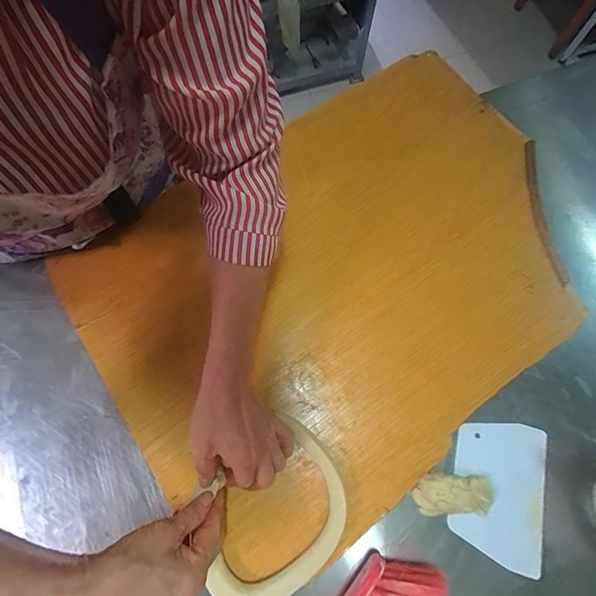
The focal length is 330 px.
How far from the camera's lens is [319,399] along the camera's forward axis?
15.91 inches

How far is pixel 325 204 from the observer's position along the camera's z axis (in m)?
0.500

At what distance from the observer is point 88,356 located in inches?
16.18

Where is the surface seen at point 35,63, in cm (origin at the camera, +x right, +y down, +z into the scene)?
(-14.8, -13.2, 18.6)

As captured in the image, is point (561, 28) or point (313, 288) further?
point (561, 28)

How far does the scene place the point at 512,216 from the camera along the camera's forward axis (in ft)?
1.608

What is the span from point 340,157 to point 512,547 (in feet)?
1.848

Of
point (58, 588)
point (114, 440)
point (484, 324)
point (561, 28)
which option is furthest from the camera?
point (561, 28)

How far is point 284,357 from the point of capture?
16.43 inches

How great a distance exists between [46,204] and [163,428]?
0.883ft

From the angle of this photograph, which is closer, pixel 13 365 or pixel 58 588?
pixel 58 588

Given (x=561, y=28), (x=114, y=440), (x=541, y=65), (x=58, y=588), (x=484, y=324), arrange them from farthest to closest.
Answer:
(x=541, y=65), (x=561, y=28), (x=484, y=324), (x=114, y=440), (x=58, y=588)

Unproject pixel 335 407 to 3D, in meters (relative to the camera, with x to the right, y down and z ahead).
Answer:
(0.047, 0.136, 0.402)

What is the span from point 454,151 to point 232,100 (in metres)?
0.446

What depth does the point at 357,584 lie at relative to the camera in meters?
0.322

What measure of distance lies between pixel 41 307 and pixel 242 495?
350 millimetres

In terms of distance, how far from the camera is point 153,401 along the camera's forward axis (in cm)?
39.3

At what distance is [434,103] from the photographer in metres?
0.588

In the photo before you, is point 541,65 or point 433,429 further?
point 541,65

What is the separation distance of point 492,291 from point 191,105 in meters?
0.436

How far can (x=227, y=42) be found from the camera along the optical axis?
8.51 inches

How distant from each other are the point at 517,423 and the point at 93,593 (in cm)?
45.1

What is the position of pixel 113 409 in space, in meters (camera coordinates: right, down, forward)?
(-0.221, 0.135, 0.394)
